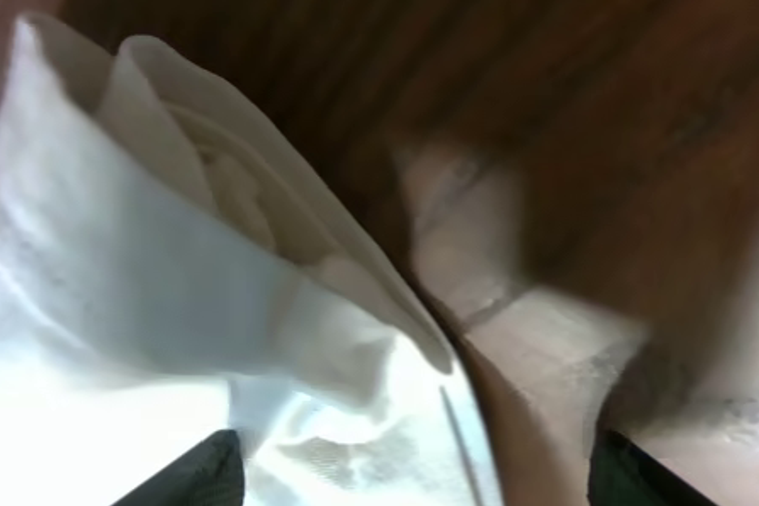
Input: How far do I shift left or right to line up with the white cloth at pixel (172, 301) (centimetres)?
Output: Around 3.5cm left.
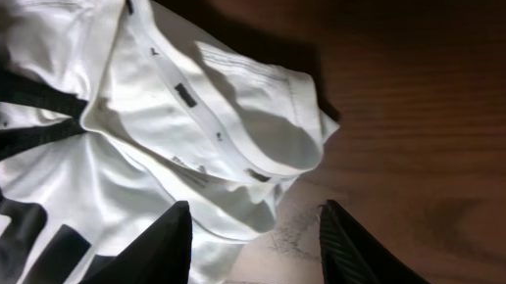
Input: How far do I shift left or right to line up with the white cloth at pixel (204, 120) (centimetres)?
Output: Around 2.7cm left.
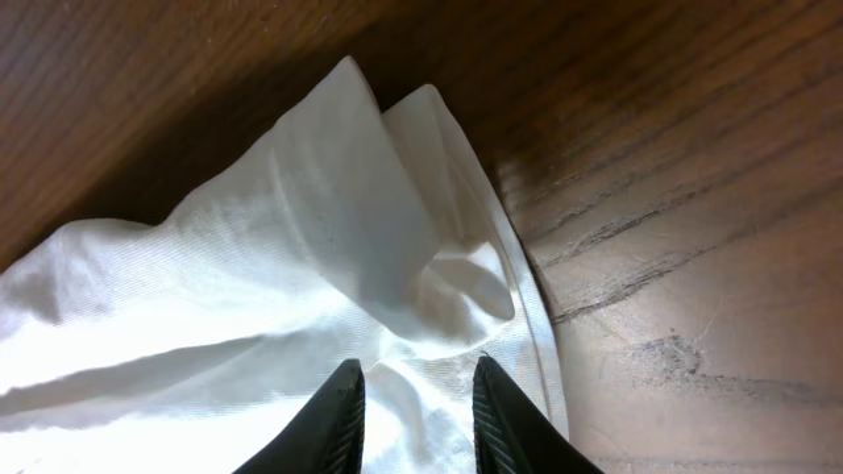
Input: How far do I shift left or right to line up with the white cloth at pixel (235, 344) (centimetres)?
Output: Around 6.3cm left.
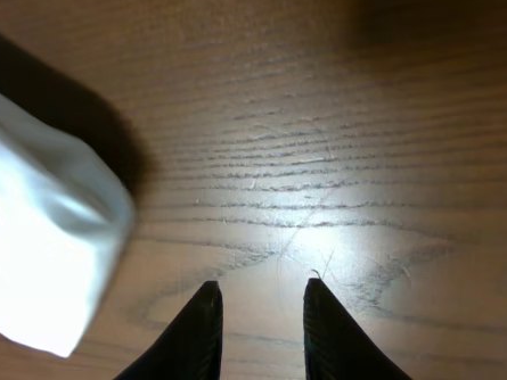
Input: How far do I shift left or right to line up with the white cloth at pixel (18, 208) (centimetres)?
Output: Around 10.8cm left.
